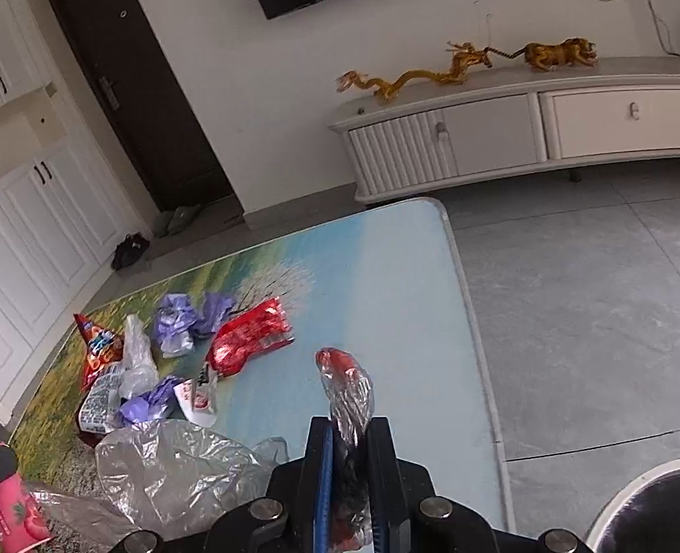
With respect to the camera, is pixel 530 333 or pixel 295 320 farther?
pixel 530 333

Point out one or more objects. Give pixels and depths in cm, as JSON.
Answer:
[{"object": "long low cream sideboard", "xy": [565, 130], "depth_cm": 105.2}, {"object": "dark brown door", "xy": [129, 85], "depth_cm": 207.2}]

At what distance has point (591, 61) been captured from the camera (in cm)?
100.4

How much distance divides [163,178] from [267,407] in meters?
2.55

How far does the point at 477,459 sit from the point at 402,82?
4.163ft

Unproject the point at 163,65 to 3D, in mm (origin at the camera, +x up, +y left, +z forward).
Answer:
(1242, 998, 1955)

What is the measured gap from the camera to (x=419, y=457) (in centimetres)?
20.5

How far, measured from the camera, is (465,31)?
1.16 metres

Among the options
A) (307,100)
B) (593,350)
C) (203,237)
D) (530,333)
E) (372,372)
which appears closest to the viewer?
(372,372)

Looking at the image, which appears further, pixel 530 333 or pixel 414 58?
pixel 414 58

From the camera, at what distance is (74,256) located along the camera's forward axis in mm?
2028

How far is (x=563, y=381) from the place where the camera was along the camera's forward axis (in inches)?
27.03

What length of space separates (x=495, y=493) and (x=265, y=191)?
1.67m

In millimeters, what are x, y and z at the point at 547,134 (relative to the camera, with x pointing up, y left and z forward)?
(452, -623, 1077)

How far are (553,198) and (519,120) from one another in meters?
0.29

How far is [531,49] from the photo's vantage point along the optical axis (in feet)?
3.47

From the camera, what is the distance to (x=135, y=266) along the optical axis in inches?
87.23

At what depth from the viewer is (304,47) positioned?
1.29m
